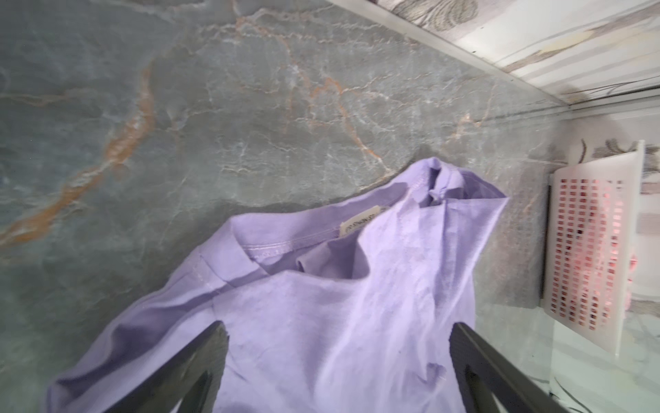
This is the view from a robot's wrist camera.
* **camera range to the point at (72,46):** 8.9 centimetres.
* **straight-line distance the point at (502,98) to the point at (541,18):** 8.4 centimetres.
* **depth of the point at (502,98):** 30.9 centimetres.
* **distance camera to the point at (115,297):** 10.0 centimetres.
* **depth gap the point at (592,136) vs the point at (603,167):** 17.8 centimetres.
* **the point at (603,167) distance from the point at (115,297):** 60.5 centimetres.
